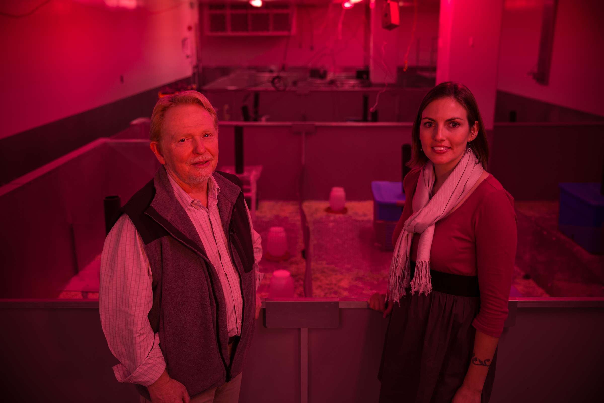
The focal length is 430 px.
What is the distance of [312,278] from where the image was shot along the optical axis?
2668mm

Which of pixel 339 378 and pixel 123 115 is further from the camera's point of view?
pixel 123 115

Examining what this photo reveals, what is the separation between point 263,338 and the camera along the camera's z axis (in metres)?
1.31

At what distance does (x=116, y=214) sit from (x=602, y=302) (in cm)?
130

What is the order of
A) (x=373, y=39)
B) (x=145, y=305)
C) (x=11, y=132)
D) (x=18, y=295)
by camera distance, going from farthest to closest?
(x=373, y=39) → (x=11, y=132) → (x=18, y=295) → (x=145, y=305)

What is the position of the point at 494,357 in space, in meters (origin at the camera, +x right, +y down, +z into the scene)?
(0.50, 0.41, 1.14)

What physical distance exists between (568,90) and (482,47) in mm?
2025

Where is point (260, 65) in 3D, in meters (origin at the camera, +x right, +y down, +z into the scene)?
(-1.00, -3.24, 10.38)

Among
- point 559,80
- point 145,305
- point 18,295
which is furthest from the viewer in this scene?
point 559,80

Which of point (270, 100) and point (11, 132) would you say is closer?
point (11, 132)

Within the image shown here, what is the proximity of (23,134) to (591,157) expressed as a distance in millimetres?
4851

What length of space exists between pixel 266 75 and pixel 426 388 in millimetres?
8041

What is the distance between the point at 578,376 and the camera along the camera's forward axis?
4.24 ft

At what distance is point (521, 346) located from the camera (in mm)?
1267

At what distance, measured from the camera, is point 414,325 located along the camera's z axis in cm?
108

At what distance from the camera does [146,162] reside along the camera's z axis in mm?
3295

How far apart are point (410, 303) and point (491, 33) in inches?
125

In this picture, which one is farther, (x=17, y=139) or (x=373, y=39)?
(x=373, y=39)

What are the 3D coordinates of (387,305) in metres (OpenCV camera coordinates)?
(0.25, 0.30, 1.25)

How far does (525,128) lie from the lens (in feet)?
13.0

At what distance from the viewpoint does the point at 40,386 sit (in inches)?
51.5

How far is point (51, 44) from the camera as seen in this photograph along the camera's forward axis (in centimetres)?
389

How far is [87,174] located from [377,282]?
79.2 inches
